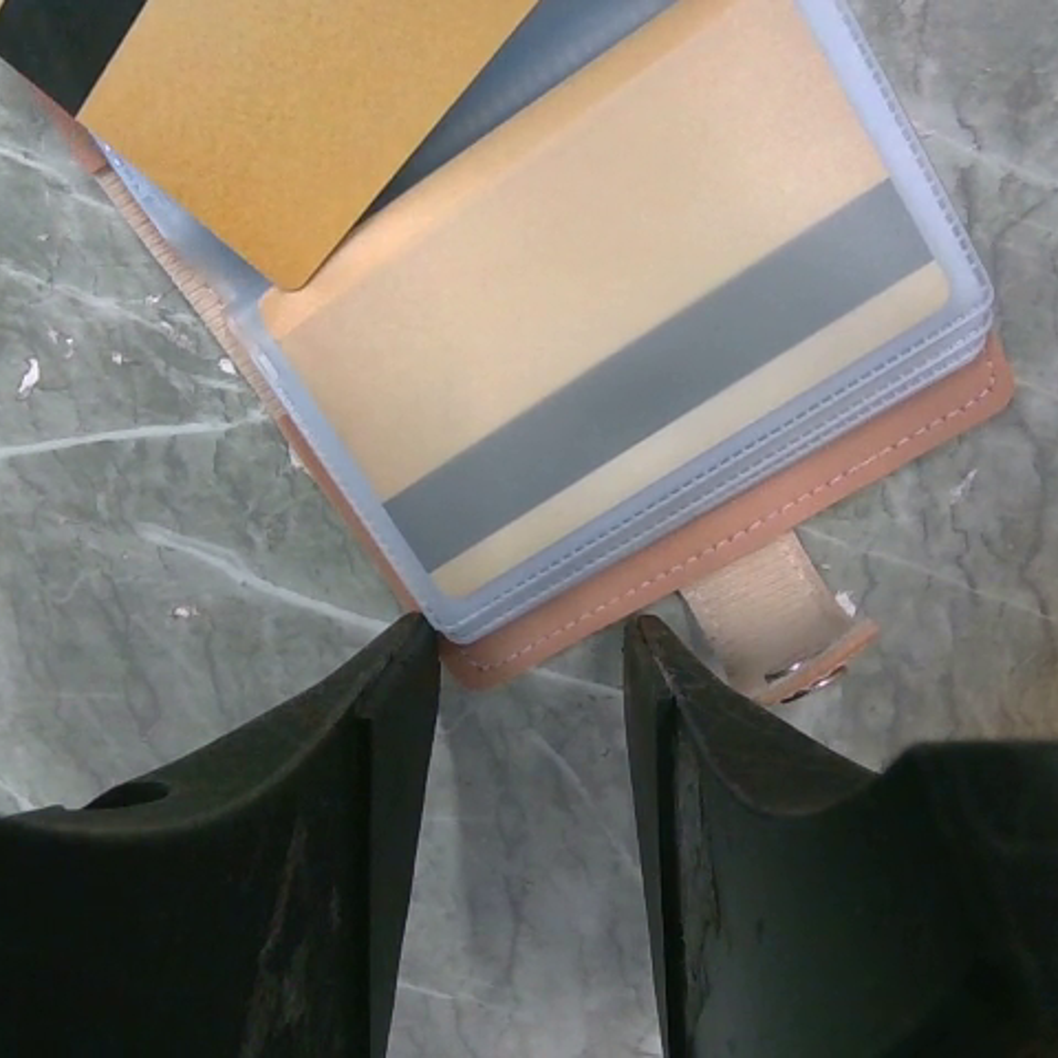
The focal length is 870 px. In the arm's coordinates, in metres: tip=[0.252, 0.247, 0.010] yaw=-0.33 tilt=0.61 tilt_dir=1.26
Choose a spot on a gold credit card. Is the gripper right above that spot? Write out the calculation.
Gold credit card: pixel (265, 111)
Going straight down, the gripper lands at: (545, 620)
Error right in the picture: about -0.036 m
Error up in the picture: about 0.077 m
Picture right, in the arm's axes = (cos(yaw), sin(yaw)) = (cos(-0.33), sin(-0.33)) = (0.946, -0.324)
Picture up, in the arm's axes = (-sin(yaw), cos(yaw)) = (0.324, 0.946)
Move = error right * picture right + error up * picture up = -0.036 * (0.946, -0.324) + 0.077 * (0.324, 0.946) = (-0.009, 0.085) m
New position = tip + move = (0.252, 0.247) + (-0.009, 0.085) = (0.243, 0.332) m
Length of the move = sqrt((-0.009)^2 + 0.085^2) = 0.085 m
Lined up (within 0.02 m)? 0.085 >= 0.02, so no
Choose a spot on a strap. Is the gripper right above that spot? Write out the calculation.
Strap: pixel (779, 633)
Going straight down, the gripper lands at: (545, 620)
Error right in the picture: about 0.040 m
Error up in the picture: about -0.003 m
Picture right, in the arm's axes = (cos(yaw), sin(yaw)) = (cos(-0.33), sin(-0.33)) = (0.946, -0.324)
Picture up, in the arm's axes = (-sin(yaw), cos(yaw)) = (0.324, 0.946)
Move = error right * picture right + error up * picture up = 0.040 * (0.946, -0.324) + (-0.003) * (0.324, 0.946) = (0.037, -0.016) m
New position = tip + move = (0.252, 0.247) + (0.037, -0.016) = (0.289, 0.231) m
Length of the move = sqrt(0.037^2 + (-0.016)^2) = 0.040 m
Lined up (within 0.02 m)? 0.040 >= 0.02, so no
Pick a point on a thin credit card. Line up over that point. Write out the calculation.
Thin credit card: pixel (686, 241)
Going straight down, the gripper lands at: (545, 620)
Error right in the picture: about 0.019 m
Error up in the picture: about 0.062 m
Picture right, in the arm's axes = (cos(yaw), sin(yaw)) = (cos(-0.33), sin(-0.33)) = (0.946, -0.324)
Picture up, in the arm's axes = (-sin(yaw), cos(yaw)) = (0.324, 0.946)
Move = error right * picture right + error up * picture up = 0.019 * (0.946, -0.324) + 0.062 * (0.324, 0.946) = (0.038, 0.052) m
New position = tip + move = (0.252, 0.247) + (0.038, 0.052) = (0.290, 0.299) m
Length of the move = sqrt(0.038^2 + 0.052^2) = 0.064 m
Lined up before moving (within 0.02 m)? 0.064 >= 0.02, so no
